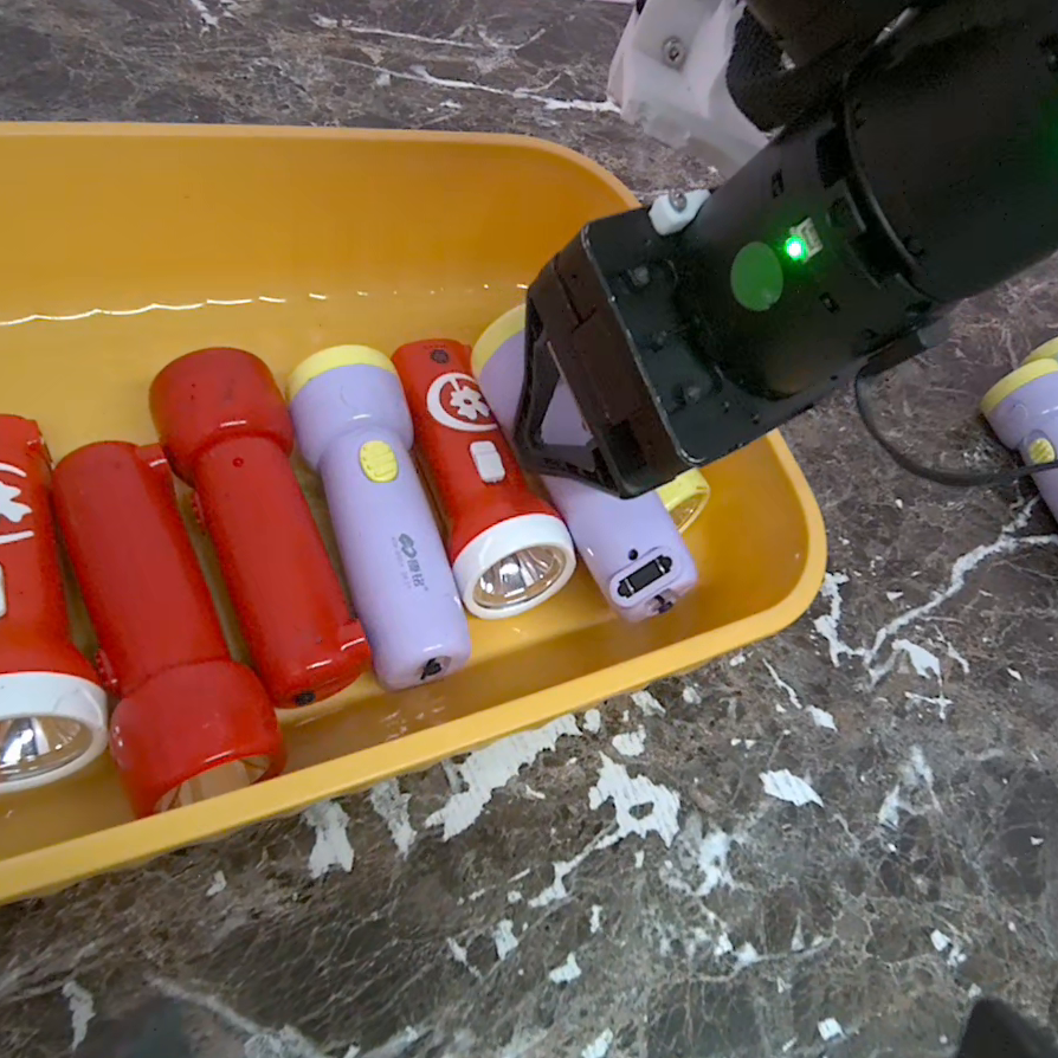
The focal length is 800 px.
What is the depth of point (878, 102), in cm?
16.3
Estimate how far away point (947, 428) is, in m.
0.474
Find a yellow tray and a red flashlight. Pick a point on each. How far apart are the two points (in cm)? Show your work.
Yellow tray: at (31, 258), depth ~ 30.4 cm
Red flashlight: at (220, 411), depth ~ 27.7 cm
Difference across the image ~ 10.4 cm
Depth difference = 30.4 - 27.7 = 2.7 cm
Total distance = sqrt(difference across the image**2 + depth difference**2) = sqrt(10.4**2 + 2.7**2) = 10.7 cm
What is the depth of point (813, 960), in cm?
29.4
